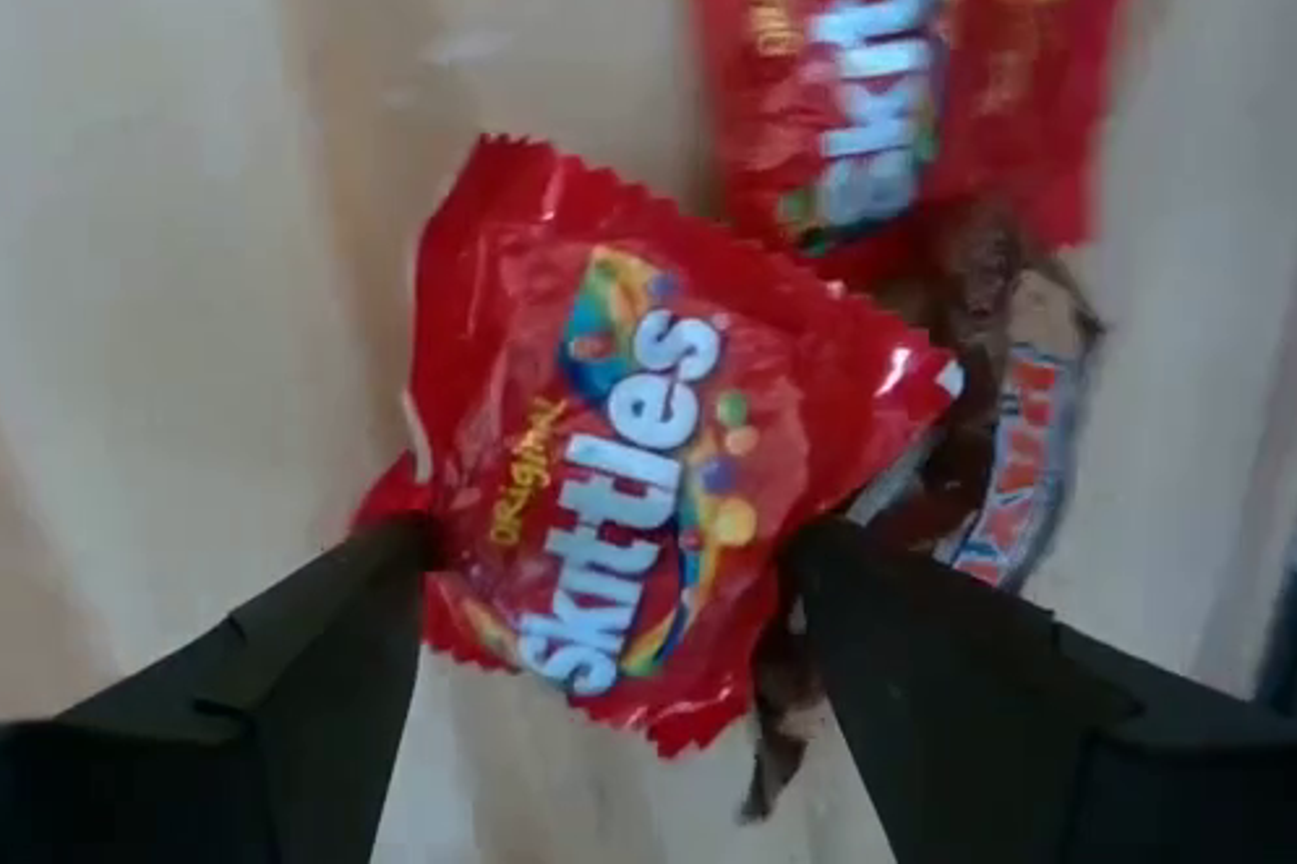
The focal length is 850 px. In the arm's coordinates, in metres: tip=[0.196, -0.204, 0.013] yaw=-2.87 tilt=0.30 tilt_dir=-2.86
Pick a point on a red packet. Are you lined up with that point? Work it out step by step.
Red packet: at (669, 395)
Where the gripper would land: (617, 549)
Error right in the image ~ 0.003 m
Error up in the image ~ 0.023 m
Image right, in the arm's axes = (cos(yaw), sin(yaw)) = (cos(-2.87), sin(-2.87)) = (-0.963, -0.268)
Image up, in the arm's axes = (-sin(yaw), cos(yaw)) = (0.268, -0.963)
Move = error right * image right + error up * image up = 0.003 * (-0.963, -0.268) + 0.023 * (0.268, -0.963) = (0.003, -0.023) m
Goal = tip + move = (0.196, -0.204) + (0.003, -0.023) = (0.199, -0.227) m
Distance to move = sqrt(0.003**2 + (-0.023)**2) = 0.023 m
Lined up (within 0.02 m)? 0.023 >= 0.02, so no
